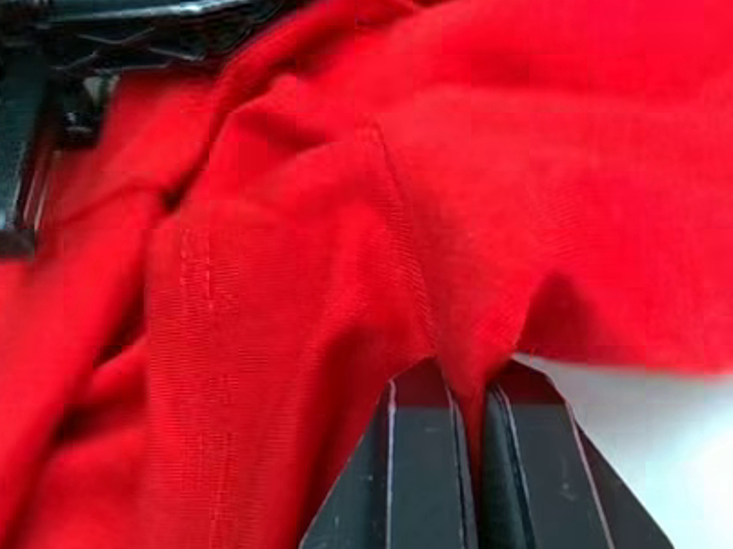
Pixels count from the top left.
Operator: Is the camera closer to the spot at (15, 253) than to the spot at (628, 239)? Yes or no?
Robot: No
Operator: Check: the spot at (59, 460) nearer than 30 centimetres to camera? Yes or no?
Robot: Yes
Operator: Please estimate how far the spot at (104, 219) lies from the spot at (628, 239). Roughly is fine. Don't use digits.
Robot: Eleven centimetres
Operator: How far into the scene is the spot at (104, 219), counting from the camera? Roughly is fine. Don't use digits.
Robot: Fifteen centimetres
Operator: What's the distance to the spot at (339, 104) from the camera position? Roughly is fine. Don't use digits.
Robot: Fourteen centimetres
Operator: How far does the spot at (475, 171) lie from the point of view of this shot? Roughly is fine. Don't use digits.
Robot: Ten centimetres
